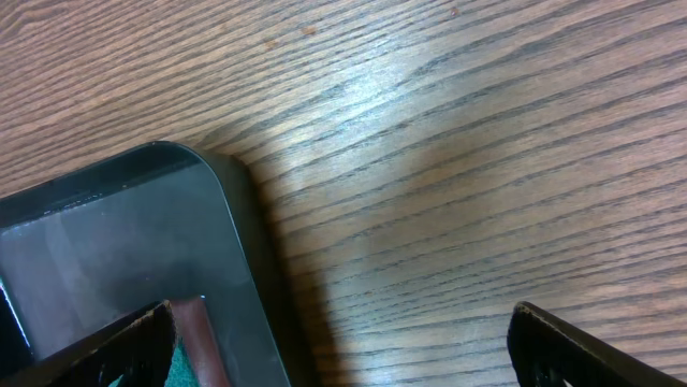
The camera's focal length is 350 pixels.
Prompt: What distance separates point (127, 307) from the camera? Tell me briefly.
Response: Approximately 195 millimeters.

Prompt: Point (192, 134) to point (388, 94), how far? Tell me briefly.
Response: Around 99 millimeters, point to point.

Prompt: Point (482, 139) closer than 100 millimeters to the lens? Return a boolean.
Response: False

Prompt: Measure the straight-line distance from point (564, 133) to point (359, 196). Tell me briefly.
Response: Just about 92 millimeters.

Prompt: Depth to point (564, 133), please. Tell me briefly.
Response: That's 146 millimeters.

